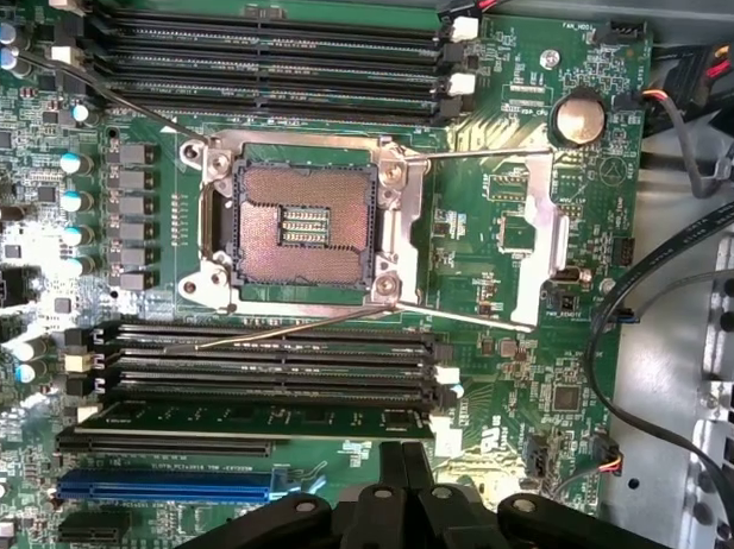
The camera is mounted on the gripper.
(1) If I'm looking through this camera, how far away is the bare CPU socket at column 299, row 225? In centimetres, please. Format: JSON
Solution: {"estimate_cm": 19.7}
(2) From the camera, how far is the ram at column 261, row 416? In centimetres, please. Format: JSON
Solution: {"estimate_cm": 18.8}
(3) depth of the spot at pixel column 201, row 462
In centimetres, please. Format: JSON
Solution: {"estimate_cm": 20.7}
